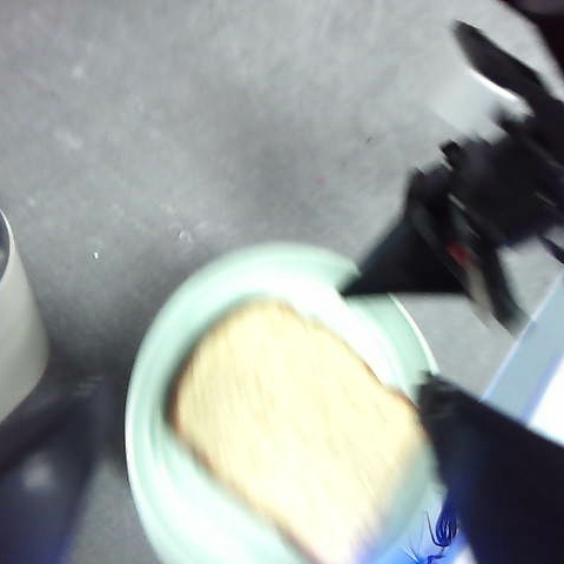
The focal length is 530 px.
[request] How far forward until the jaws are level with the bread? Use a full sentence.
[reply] Ignoring sideways offset, the bread is ahead of the fingertips along the approach axis by 11.0 cm.
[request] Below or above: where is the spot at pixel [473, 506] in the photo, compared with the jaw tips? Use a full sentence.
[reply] The spot at pixel [473, 506] appears below the jaw tips in the photo.
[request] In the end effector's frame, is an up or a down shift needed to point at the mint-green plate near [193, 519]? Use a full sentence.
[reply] For pointing at the mint-green plate near [193, 519], the required vertical shift in the gripper's own frame is down.
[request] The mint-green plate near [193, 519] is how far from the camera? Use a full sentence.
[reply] The estimated depth of the mint-green plate from the camera is 26.2 cm.
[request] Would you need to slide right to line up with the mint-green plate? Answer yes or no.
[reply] No
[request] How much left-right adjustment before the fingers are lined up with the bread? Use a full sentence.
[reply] Centering the tool tip on the bread calls for a sideways translation of 0.6 cm right.
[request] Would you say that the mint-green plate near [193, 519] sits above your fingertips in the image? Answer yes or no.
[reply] No.
